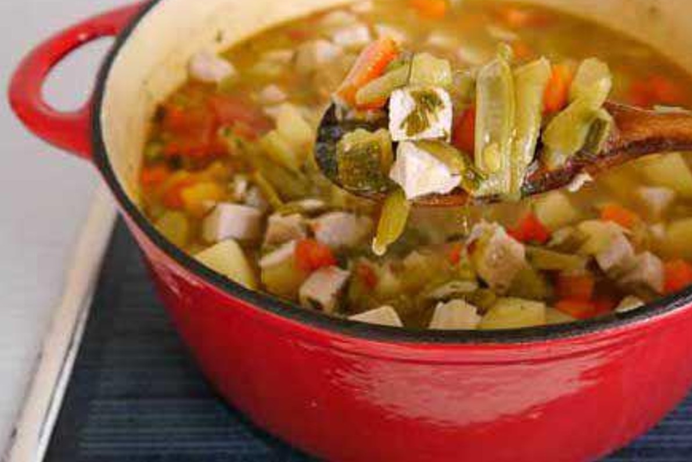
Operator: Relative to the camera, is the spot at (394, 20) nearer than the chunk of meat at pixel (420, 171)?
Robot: No.
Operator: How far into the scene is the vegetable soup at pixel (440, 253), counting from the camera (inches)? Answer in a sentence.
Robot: The depth of the vegetable soup at pixel (440, 253) is 21.2 in.
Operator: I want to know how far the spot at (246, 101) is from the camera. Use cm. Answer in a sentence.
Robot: The distance from the camera to the spot at (246, 101) is 62.7 cm.
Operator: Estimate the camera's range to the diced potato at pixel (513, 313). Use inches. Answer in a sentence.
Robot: Measured from the camera, the diced potato at pixel (513, 313) is 19.5 in away.
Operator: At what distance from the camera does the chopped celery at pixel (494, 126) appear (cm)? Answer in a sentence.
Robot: From the lens, the chopped celery at pixel (494, 126) is about 47.9 cm away.
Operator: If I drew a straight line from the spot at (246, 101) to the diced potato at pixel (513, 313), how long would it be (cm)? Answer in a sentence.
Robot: distance from the spot at (246, 101) to the diced potato at pixel (513, 313) is roughly 18.1 cm
